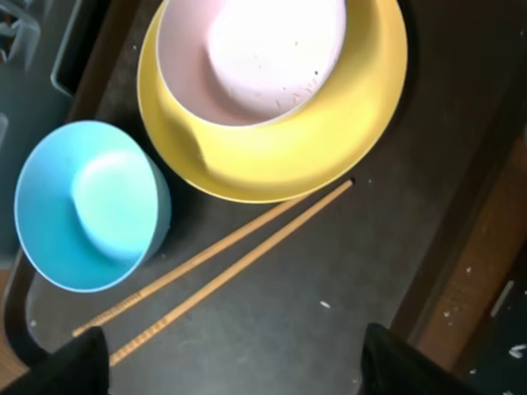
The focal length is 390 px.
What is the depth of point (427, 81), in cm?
25.2
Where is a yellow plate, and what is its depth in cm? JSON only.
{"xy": [267, 163], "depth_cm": 27.9}
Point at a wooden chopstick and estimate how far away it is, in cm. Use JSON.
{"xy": [307, 215], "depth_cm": 27.2}
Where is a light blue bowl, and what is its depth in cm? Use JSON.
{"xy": [92, 204], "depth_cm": 32.4}
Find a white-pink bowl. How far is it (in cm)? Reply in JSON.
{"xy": [248, 50], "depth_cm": 28.2}
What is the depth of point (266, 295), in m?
0.28
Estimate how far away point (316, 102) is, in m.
0.27
